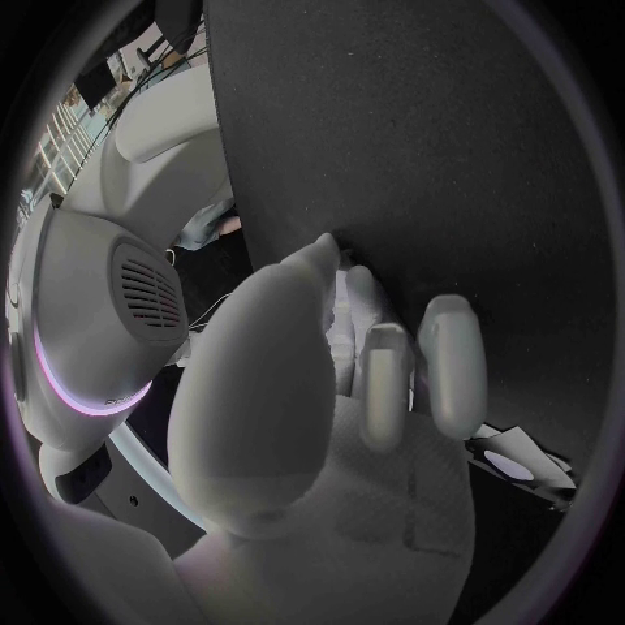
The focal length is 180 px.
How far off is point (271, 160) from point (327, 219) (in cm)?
5.8

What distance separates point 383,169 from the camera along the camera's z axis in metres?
0.065

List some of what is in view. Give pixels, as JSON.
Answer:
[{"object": "packets", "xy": [521, 458]}]

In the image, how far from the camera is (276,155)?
4.11 inches

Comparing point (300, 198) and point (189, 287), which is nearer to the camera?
point (300, 198)

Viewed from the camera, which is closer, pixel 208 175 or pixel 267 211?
pixel 267 211

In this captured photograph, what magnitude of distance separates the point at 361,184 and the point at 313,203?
46 millimetres

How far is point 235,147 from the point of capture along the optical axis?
4.96 inches

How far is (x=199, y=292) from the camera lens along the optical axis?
1297 millimetres

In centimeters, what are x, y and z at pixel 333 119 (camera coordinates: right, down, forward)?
(0.9, -7.2, 6.1)

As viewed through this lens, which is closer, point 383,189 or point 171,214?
point 383,189

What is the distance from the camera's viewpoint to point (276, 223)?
6.99 inches

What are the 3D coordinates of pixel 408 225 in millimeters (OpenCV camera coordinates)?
(46, -35, 75)

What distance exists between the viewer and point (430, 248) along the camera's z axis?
0.072m

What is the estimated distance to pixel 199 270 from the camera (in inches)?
50.10

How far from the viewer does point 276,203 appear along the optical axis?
0.492 ft

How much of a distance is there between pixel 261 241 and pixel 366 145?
22.9cm

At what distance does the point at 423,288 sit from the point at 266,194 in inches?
5.89
